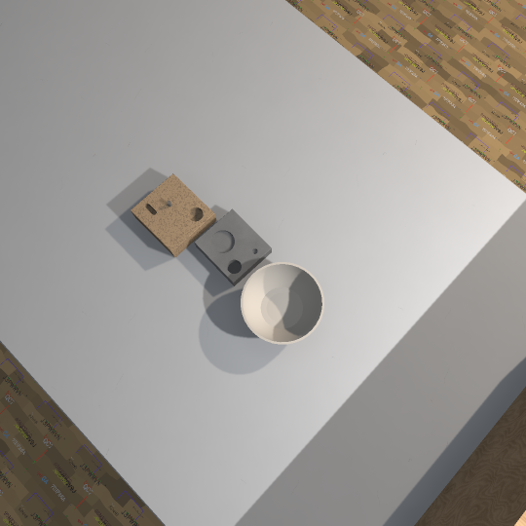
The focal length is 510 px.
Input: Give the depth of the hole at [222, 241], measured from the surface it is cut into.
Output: 4 millimetres
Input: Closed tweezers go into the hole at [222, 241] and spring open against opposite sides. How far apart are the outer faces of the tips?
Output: 35 millimetres
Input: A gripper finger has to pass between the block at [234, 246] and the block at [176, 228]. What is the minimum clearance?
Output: 8 millimetres
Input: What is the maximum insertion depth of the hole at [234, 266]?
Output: 13 millimetres
